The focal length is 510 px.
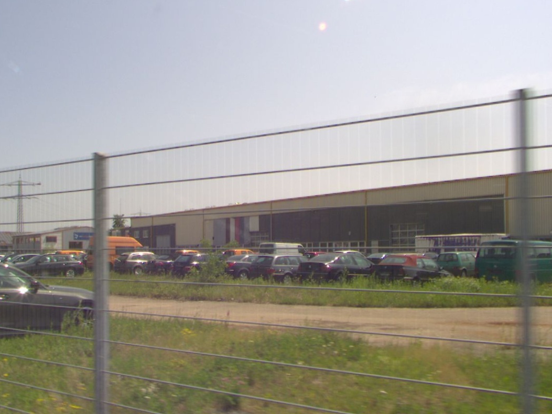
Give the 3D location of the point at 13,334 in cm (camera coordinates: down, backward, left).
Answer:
(201, -789, 433)

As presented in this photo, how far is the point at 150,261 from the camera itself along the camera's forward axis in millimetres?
28490

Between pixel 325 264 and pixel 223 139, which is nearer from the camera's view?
pixel 223 139

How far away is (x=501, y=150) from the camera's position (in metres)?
2.34

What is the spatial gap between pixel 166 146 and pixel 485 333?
1041cm

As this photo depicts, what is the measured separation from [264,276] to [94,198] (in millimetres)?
18416

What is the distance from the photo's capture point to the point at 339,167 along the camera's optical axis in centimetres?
267

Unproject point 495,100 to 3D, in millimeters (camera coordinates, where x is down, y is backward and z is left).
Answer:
(-400, -2218, -855)

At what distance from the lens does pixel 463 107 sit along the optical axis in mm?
2420

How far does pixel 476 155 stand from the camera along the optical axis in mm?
2411

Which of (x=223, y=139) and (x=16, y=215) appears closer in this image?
(x=223, y=139)

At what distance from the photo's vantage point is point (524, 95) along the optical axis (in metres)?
2.32

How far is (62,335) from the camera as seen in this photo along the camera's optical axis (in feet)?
25.4

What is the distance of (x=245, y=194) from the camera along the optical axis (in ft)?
9.27

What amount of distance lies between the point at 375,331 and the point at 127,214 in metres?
9.13

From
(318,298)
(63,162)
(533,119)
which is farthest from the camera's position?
(318,298)

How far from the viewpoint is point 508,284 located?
17.6 m

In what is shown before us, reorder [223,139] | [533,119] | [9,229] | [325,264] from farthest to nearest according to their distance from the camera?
[325,264] → [9,229] → [223,139] → [533,119]

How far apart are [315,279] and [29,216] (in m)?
16.8

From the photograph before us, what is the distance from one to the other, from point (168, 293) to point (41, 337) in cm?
1111

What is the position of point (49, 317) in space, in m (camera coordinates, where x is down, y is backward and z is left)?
(1.85, -8.45, 3.95)

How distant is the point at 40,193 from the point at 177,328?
6.39 m
